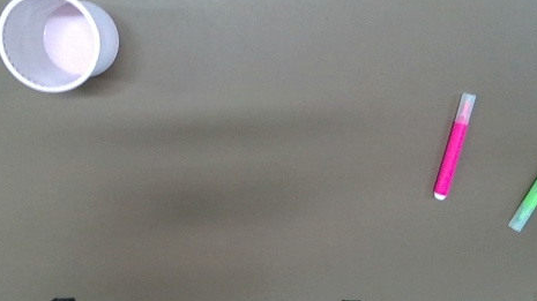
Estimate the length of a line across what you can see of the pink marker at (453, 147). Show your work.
Actual size ≈ 13.1 cm
Endpoints: (439, 199), (469, 94)
Apparent size = sqrt((469 - 439)^2 + (199 - 94)^2) = 109 px
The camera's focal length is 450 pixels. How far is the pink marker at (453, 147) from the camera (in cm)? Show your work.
Distance from the camera = focal length * actual size / apparent size = 450 * 13.1 / 109 = 54.1 cm
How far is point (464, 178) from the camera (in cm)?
55.0
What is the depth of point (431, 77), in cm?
51.7
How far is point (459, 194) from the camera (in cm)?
55.5
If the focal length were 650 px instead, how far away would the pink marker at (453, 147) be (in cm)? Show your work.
Distance from the camera = focal length * actual size / apparent size = 650 * 13.1 / 109 = 78.1 cm
